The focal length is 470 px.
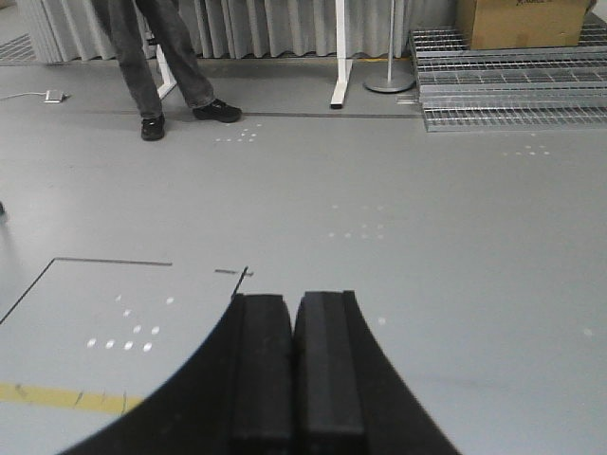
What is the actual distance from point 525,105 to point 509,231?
93.1cm

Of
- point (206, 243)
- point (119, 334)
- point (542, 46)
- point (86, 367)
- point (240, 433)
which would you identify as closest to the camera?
point (240, 433)

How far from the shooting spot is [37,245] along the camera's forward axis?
1651 mm

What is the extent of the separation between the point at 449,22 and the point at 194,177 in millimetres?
1931

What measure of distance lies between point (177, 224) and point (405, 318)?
86.6cm

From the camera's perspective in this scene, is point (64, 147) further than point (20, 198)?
Yes

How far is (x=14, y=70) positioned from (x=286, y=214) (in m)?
2.783

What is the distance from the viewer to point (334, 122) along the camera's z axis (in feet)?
7.440

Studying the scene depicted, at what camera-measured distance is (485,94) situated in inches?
85.48

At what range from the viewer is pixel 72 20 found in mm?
3201

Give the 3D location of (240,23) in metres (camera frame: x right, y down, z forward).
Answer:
(-0.326, -1.162, 2.992)

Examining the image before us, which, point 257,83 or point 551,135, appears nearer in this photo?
point 551,135

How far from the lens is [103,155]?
7.129 feet

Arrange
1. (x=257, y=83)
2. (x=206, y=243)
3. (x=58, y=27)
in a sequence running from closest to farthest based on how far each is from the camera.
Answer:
(x=206, y=243) → (x=257, y=83) → (x=58, y=27)

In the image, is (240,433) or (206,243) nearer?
(240,433)

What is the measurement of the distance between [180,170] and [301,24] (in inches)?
57.40

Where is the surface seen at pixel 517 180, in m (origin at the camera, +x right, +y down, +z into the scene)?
(0.831, -0.094, 1.738)

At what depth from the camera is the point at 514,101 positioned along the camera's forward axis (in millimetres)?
2160

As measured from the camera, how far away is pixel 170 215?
1736 millimetres

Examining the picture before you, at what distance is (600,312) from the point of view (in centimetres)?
121.6

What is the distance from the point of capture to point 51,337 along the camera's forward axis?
1298 millimetres

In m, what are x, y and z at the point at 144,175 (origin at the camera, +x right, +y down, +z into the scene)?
(-0.625, -0.128, 1.997)

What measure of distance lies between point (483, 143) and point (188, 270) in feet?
4.340
